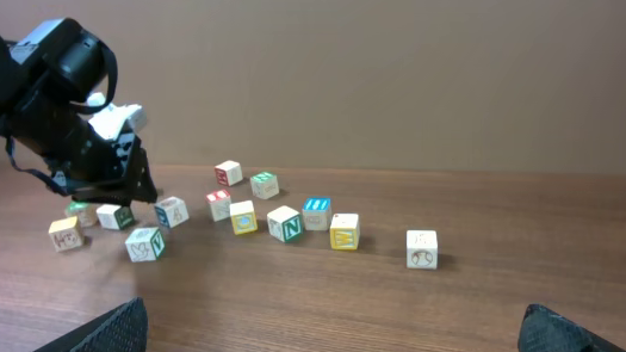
How far does the camera sit from the spot at 582,98? Measure in cm. Roughly is fine. Digits only.
Answer:
51
Estimate the true distance between the spot at 76,154 and the spot at 572,190. Measure in cm. Roughly is fine. Digits only.
Answer:
61
What's the spatial distance between the spot at 582,98 and the spot at 56,137? Measure in cm. Roughly is fine. Digits only.
Answer:
64
What is the distance between the camera and the spot at 572,190? Measure in cm. Roughly is fine. Digits only.
Answer:
51
Distance from camera to the spot at 115,322: does it exceed 5 centimeters? (Y/N)
Answer:
Y
The spot at 115,322 and the spot at 125,247: distance? Measure in cm. Roughly is fine. Digits only.
Answer:
47
